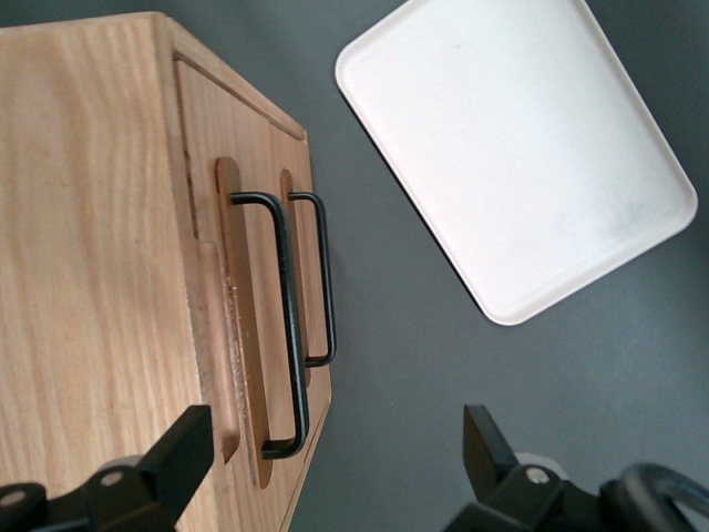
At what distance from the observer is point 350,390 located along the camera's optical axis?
0.56 m

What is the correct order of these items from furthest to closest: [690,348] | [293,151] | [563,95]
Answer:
[690,348]
[563,95]
[293,151]

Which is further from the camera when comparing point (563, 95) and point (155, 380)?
point (563, 95)

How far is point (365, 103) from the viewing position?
0.50 meters

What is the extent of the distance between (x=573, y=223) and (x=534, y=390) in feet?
0.69

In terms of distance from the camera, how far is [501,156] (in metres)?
0.49

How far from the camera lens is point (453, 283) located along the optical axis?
52.2 centimetres

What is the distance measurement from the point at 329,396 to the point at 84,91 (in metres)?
0.44

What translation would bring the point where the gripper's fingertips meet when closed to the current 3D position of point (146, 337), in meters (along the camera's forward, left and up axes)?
(0.051, 0.094, 0.019)

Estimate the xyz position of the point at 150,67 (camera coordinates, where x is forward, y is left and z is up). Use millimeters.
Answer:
(187, 93, 88)

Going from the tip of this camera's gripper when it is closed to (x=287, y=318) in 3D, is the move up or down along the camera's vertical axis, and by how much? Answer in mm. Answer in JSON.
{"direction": "up", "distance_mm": 22}

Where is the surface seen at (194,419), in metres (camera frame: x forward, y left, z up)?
(0.130, 0.051, -0.047)

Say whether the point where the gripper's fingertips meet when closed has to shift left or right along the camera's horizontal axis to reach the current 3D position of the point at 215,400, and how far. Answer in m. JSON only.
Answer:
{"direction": "left", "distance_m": 0.067}

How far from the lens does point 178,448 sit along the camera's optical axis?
0.389ft

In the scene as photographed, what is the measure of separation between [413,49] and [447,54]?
0.04 metres

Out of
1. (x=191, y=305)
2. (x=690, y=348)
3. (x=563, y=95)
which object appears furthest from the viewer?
(x=690, y=348)

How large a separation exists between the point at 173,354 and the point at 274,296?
125 millimetres

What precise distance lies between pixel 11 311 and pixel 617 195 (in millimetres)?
554

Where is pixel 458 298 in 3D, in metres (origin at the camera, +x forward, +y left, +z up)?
(0.524, -0.120, -0.040)

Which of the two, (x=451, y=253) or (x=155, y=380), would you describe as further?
(x=451, y=253)

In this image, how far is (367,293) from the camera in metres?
0.54

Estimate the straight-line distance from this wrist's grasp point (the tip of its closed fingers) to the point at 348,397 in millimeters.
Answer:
422

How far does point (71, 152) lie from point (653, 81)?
550mm

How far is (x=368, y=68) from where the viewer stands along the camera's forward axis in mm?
490

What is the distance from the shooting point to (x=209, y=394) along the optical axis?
21.7cm

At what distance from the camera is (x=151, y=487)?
10.6cm

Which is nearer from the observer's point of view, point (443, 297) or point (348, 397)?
point (443, 297)
